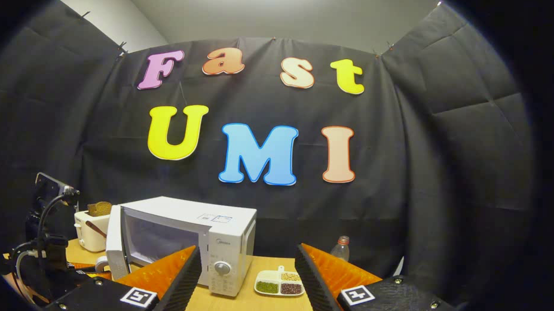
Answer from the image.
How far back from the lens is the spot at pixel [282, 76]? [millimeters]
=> Around 961 mm.
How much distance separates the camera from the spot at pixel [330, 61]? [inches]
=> Looks like 39.3 in.
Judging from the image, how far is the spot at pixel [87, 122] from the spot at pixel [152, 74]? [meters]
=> Roughly 0.538 m.
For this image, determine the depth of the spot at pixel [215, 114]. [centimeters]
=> Around 89.0 cm.
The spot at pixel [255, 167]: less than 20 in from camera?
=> no
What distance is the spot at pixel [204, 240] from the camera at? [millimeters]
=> Around 378 mm.
